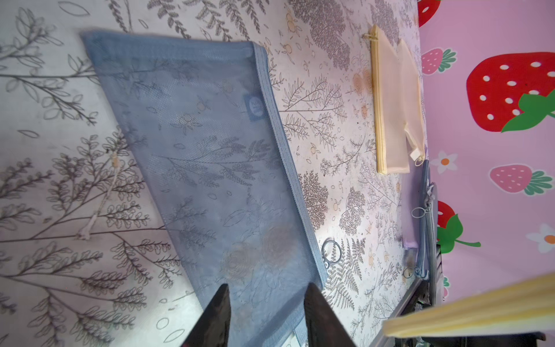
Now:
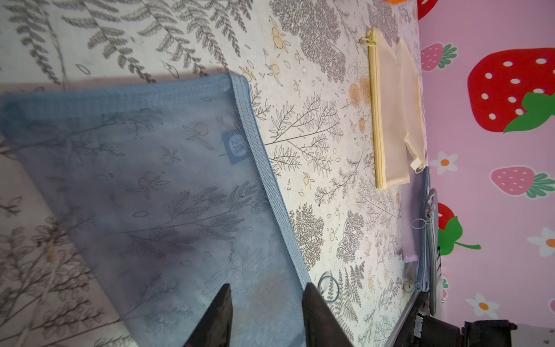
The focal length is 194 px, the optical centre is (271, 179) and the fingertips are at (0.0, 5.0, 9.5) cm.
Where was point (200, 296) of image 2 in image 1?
[222, 227]
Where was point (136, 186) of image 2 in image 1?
[177, 123]
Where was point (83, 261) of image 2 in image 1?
[137, 173]
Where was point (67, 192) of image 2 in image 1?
[128, 116]
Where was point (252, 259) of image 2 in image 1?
[265, 208]
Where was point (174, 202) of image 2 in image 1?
[204, 142]
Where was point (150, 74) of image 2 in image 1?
[190, 36]
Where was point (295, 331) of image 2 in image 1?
[300, 282]
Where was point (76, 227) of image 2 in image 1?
[133, 144]
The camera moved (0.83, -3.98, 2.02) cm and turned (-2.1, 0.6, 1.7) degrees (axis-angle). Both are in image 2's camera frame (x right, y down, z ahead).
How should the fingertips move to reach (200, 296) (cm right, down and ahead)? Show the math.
Match in image 1: (222, 227)
Lens distortion: small
Corrected for the turn = (222, 227) rotated by (2.1, -0.6, -1.7) degrees = (222, 221)
Parallax in y = 221 - 296 = -75 px
Pixels from centre = 221 - 179 = 42 px
Depth = (focal length * move down - pixels from centre * move ahead) / parallax = (194 * (-3.98) - 42 * 2.02) / (-75) = (-772.12 - 84.84) / (-75) = -856.96 / (-75) = 11.4 cm
Right of the camera: about -4.1 cm
Down from the camera: about 6.4 cm
From the fingertips = (right, down, depth) - fingertips = (-4.1, 6.4, 11.4) - (0.0, 5.0, 9.5) = (-4.1, 1.4, 1.9) cm
Would closing now pinch that exact spot? no
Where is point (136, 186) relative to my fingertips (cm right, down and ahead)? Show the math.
Match in image 1: (177, 123)
Lens distortion: small
Corrected for the turn = (177, 123) rotated by (2.1, -0.6, -1.7) degrees = (172, 118)
Parallax in y = 118 - 186 = -68 px
Pixels from centre = 118 - 179 = -61 px
Depth = (focal length * move down - pixels from centre * move ahead) / parallax = (194 * (-3.98) - (-61) * 2.02) / (-68) = (-772.12 - (-123.22)) / (-68) = -648.9 / (-68) = 9.5 cm
Right of the camera = (x - centre x) * depth / focal length = (136 - 271) * 9.5 / 194 = -6.6 cm
Down from the camera = (y - centre y) * depth / focal length = (186 - 179) * 9.5 / 194 = 0.3 cm
From the fingertips = (right, down, depth) - fingertips = (-6.6, 0.3, 9.5) - (0.0, 5.0, 9.5) = (-6.6, -4.7, 0.0) cm
Would closing now pinch that exact spot? no
